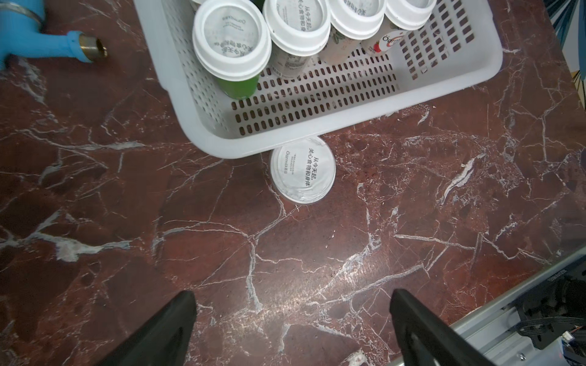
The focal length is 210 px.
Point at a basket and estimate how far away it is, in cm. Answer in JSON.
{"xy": [446, 56], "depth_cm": 27.2}
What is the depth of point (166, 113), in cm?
24.5
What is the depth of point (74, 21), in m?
0.24
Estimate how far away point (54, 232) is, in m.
0.21
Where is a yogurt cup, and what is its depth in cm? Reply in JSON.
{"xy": [230, 31], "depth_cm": 19.4}
